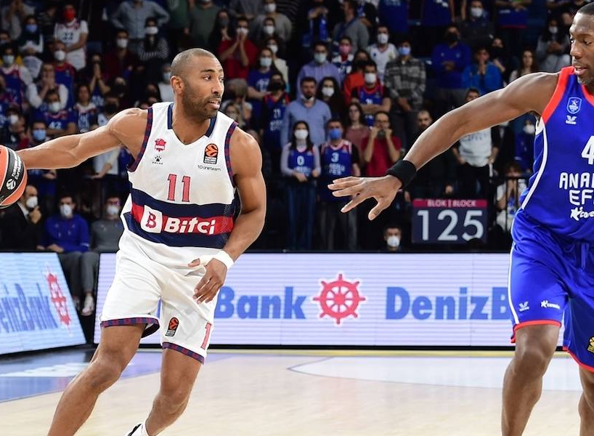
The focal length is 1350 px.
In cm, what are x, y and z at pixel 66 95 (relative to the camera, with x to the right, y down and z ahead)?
(-356, -189, 2082)

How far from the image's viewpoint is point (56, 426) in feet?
21.2

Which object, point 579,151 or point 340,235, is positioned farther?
point 340,235

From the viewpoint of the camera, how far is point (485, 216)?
18.0 metres

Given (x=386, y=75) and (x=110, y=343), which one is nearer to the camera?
(x=110, y=343)

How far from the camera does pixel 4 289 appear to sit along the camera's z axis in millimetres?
16080

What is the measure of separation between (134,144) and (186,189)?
1.12 feet

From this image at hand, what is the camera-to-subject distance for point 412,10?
22540 mm

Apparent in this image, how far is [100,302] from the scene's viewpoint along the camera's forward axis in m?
17.9

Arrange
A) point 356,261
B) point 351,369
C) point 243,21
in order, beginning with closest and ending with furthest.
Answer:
point 351,369 → point 356,261 → point 243,21

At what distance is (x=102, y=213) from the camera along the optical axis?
1962cm

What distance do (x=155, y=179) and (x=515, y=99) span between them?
5.90 ft

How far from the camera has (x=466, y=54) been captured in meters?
20.7

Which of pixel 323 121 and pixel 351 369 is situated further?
pixel 323 121

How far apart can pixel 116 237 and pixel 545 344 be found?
44.9 feet

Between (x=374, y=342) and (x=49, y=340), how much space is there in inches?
163

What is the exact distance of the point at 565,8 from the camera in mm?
20948

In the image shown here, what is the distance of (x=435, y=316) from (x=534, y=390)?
1124cm

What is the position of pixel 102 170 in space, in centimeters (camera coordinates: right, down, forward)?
(-283, -69, 1963)

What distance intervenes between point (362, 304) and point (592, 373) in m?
11.1

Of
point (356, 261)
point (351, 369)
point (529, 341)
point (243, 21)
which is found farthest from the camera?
point (243, 21)

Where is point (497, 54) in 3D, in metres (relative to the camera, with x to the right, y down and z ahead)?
(2.99, -2.44, 20.36)

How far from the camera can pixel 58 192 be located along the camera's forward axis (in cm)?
1972
